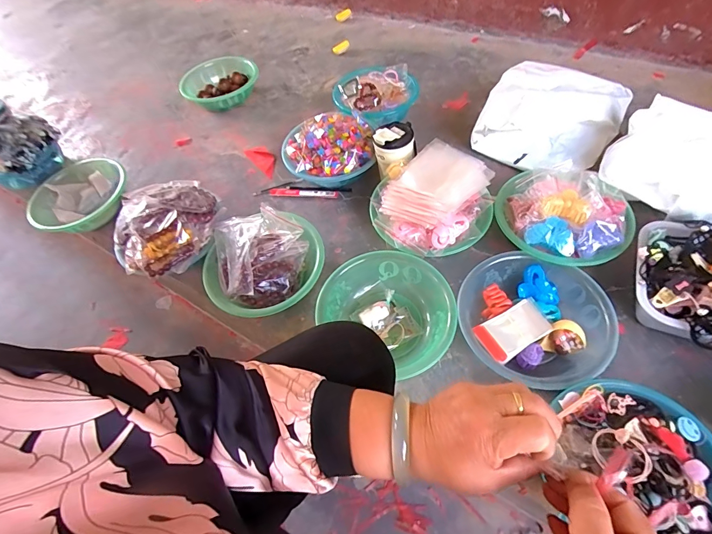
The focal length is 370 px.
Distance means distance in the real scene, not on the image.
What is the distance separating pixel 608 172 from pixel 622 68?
50.8 cm

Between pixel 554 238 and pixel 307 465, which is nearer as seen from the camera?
pixel 307 465

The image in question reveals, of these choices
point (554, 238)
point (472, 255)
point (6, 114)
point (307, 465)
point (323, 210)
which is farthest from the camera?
point (6, 114)

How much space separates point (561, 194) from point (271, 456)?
0.646 meters

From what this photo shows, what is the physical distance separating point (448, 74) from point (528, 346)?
843 mm

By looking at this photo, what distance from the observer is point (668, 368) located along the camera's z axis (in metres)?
0.604

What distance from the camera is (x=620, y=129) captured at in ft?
2.849

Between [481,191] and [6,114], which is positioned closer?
[481,191]

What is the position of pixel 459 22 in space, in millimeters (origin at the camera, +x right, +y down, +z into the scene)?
(345, -816, 1225)

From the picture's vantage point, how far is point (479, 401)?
0.280m

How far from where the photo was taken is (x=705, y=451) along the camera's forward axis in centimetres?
47.0

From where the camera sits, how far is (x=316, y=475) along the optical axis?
0.985 feet

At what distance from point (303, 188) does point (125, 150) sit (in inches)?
26.11

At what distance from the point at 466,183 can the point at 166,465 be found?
63.2cm

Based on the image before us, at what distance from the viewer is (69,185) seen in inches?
40.31

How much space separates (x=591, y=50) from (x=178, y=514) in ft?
4.698

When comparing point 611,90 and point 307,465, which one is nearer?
point 307,465

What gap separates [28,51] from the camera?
6.704ft

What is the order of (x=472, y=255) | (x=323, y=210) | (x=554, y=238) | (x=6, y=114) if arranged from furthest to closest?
(x=6, y=114)
(x=323, y=210)
(x=472, y=255)
(x=554, y=238)

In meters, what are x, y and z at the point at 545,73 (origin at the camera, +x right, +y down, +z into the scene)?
(0.475, -0.485, 0.920)

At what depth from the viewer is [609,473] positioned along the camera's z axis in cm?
25.6

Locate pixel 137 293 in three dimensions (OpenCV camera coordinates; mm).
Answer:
(-618, 76, 1040)

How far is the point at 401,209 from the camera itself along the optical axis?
0.672 m
